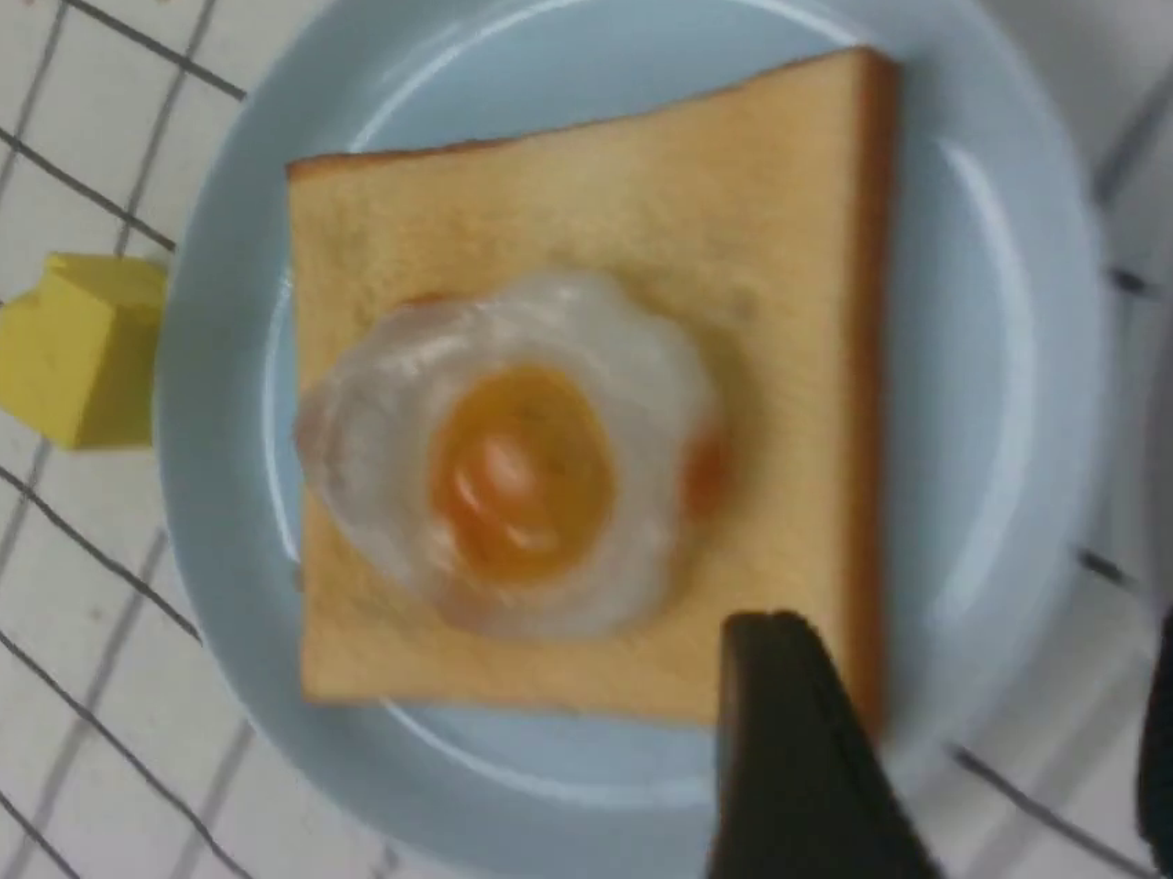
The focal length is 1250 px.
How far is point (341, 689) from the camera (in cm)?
25.4
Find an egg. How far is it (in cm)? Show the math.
Position in the image: (513, 433)
Opposite edges: (480, 296), (554, 635)
Apparent size = sqrt((554 - 480)**2 + (635 - 296)**2) = 347 px
Actual size ~ 6.3 cm
Distance from the camera = focal length * actual size / apparent size = 1250 * 6.3 / 347 = 22.7 cm
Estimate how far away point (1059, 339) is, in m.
0.185
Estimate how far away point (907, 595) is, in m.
0.206
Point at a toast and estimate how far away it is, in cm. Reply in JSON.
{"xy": [714, 199], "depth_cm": 20.5}
